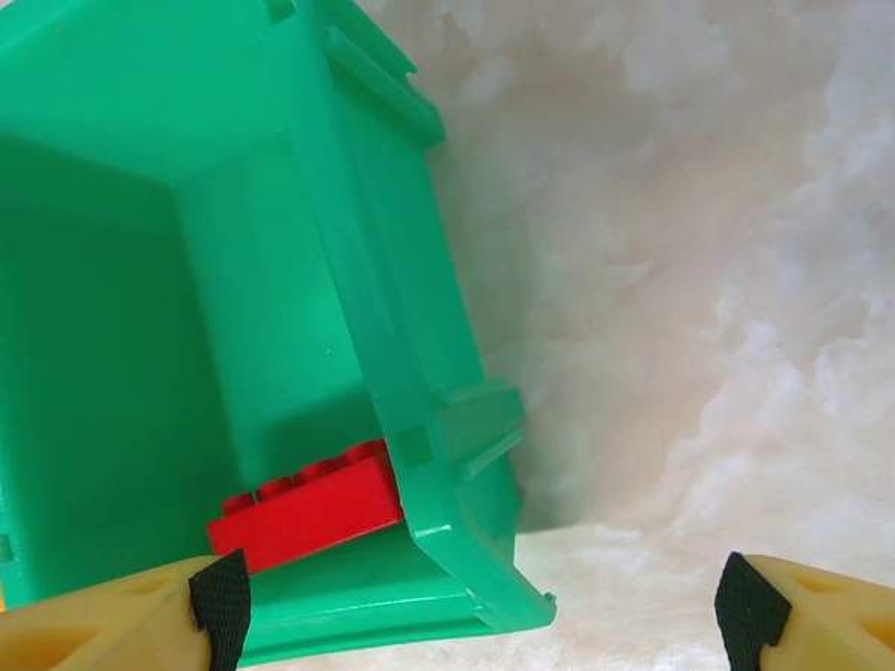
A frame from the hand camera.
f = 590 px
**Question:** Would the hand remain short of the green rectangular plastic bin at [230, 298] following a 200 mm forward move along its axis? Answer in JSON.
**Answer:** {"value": false}

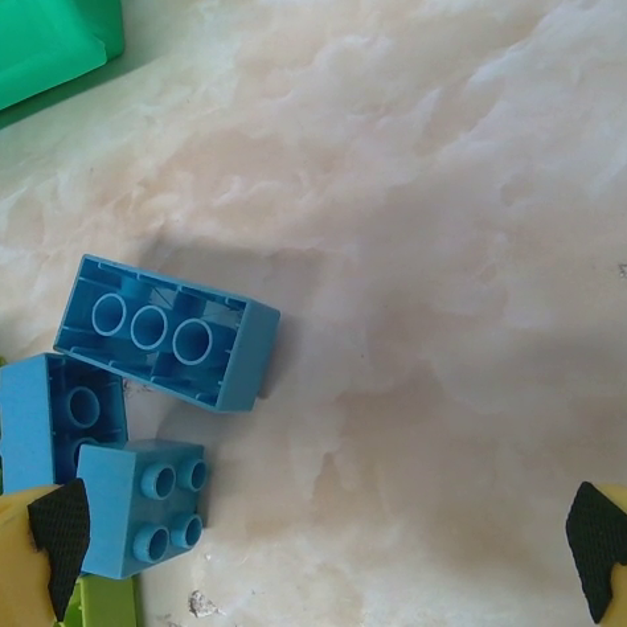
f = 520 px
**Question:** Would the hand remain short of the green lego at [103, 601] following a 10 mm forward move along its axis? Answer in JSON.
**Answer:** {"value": true}

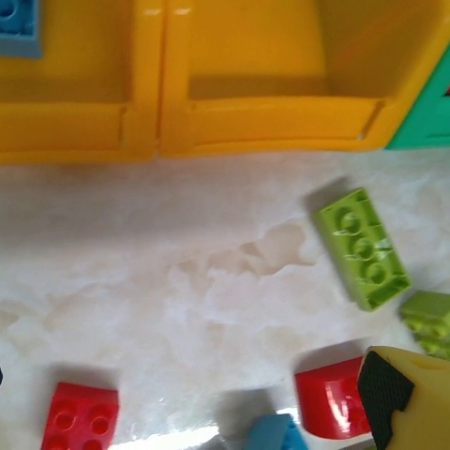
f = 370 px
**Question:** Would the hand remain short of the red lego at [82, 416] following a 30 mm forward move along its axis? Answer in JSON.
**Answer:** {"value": true}

